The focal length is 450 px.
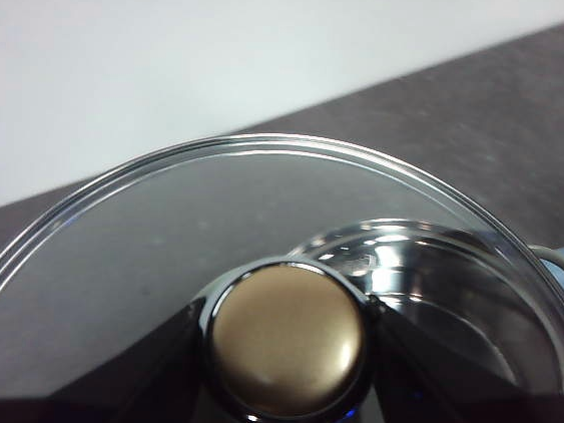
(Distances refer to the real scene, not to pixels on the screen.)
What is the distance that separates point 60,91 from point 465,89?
65.1 centimetres

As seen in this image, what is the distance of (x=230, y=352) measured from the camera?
4.01 inches

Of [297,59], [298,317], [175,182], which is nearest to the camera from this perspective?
[298,317]

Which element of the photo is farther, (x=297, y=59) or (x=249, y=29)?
(x=297, y=59)

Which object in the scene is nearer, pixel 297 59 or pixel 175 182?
pixel 175 182

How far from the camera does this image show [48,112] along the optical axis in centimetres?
67.9

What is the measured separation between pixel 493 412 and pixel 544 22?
1035 millimetres

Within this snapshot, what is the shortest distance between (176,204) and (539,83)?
30.68 inches

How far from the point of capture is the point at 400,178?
196 millimetres

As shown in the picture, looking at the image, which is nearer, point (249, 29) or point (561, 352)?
point (561, 352)

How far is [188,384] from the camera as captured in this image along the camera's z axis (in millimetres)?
109

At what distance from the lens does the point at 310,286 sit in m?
0.11

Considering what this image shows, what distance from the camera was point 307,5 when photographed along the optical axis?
71.3 centimetres

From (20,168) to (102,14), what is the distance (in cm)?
27.4

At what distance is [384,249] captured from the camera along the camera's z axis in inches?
7.31

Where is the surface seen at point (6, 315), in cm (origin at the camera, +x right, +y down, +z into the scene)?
(-10.3, 3.9, 17.1)

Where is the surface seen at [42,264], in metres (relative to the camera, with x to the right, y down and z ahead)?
(-0.092, 0.020, 0.177)

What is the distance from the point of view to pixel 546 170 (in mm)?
616

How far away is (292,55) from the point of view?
75.5 cm

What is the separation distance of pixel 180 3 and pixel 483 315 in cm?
62.2

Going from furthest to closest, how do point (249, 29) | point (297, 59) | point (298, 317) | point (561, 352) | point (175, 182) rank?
point (297, 59) → point (249, 29) → point (175, 182) → point (561, 352) → point (298, 317)

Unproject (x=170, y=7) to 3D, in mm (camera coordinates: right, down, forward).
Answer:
(-156, -287, 650)

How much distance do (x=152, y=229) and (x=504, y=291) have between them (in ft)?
0.46
